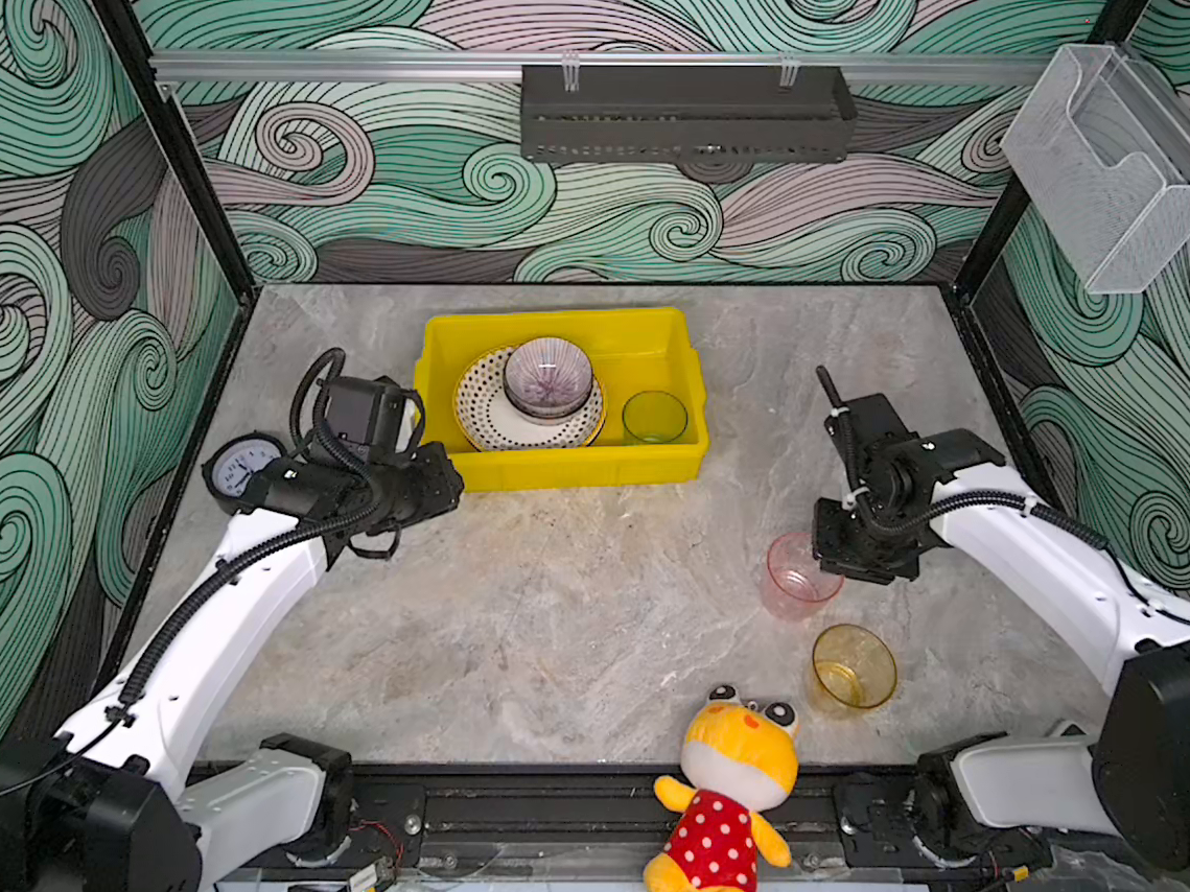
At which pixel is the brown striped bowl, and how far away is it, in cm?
(544, 377), 102.5 cm
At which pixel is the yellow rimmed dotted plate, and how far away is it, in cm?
(485, 416), 102.7 cm
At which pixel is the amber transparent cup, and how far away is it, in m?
(854, 675), 0.835 m
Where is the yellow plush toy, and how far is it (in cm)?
(740, 761), 71.8 cm
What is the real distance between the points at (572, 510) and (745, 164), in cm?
56.1
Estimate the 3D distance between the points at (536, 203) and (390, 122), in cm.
24.3
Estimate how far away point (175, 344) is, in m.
1.074
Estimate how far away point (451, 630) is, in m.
0.880
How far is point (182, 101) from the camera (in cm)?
102.5
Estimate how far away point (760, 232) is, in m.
1.202
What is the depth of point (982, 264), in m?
1.209
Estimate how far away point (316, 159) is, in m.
1.095
